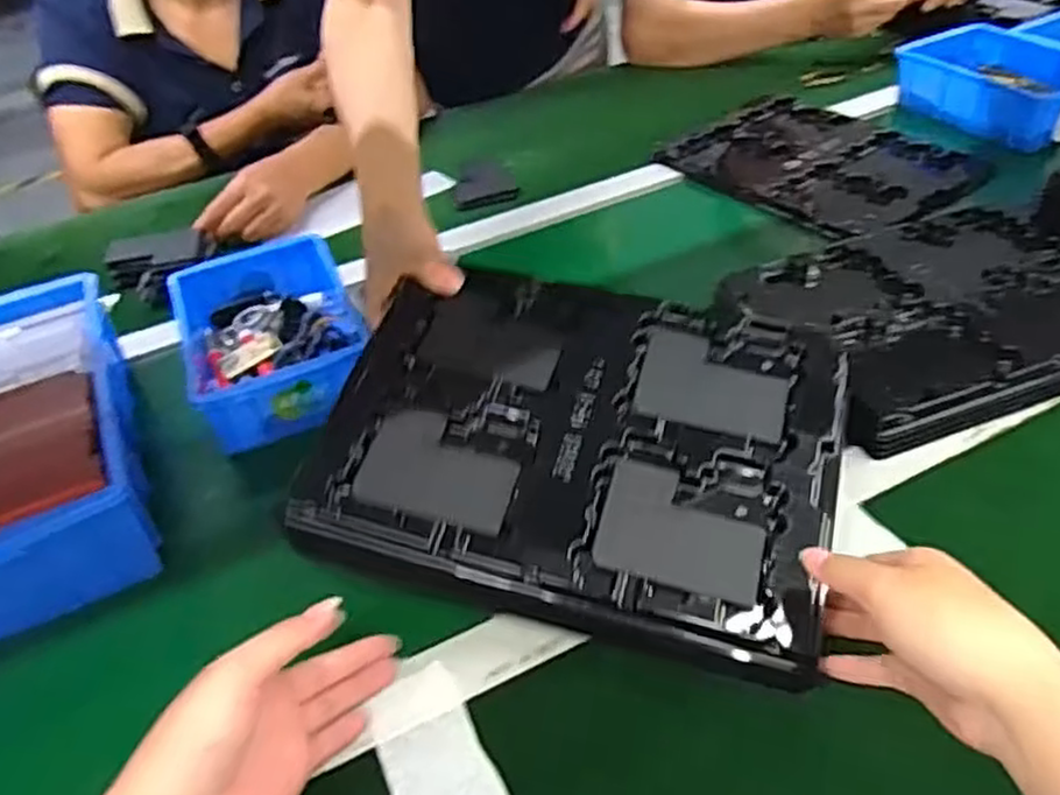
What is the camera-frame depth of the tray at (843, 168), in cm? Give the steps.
Edge pixels: (654, 157), (991, 174)
True span across the line of sight ~ 35.7 cm
Span in the image = sqrt((991 - 654)**2 + (174 - 157)**2) = 337 px
Focal length ~ 820 px
Depth = focal length * true span / span in the image = 820 * 35.7 / 337 = 86.9 cm
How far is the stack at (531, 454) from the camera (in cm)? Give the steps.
Edge pixels: (343, 383), (833, 518)
True span across the line of sight ~ 30.5 cm
Span in the image = sqrt((833 - 343)**2 + (518 - 383)**2) = 508 px
Depth = focal length * true span / span in the image = 820 * 30.5 / 508 = 49.2 cm
